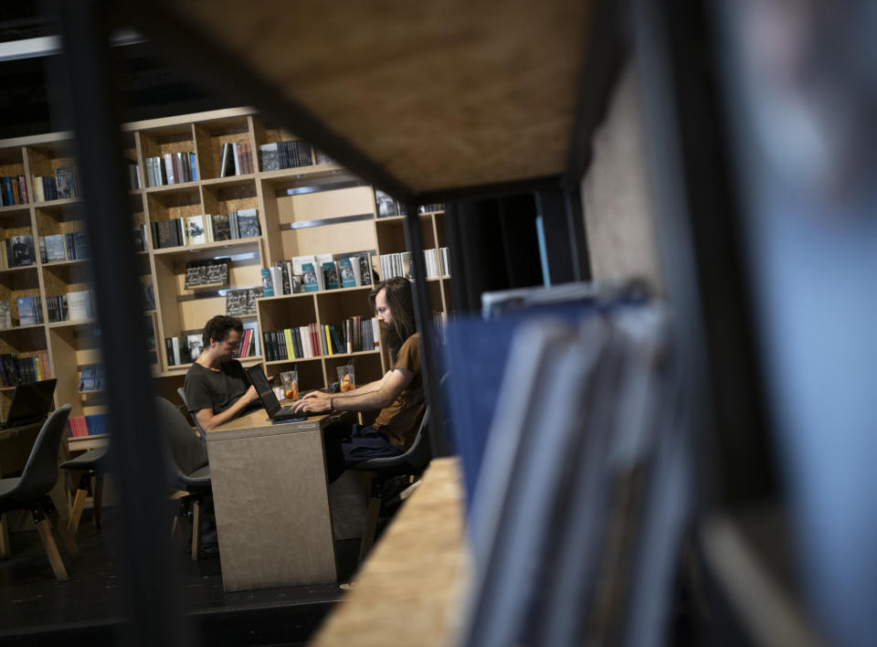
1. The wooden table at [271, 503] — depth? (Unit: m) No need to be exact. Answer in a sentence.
It's 4.7 m away.
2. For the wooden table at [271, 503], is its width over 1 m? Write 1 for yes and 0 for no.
0
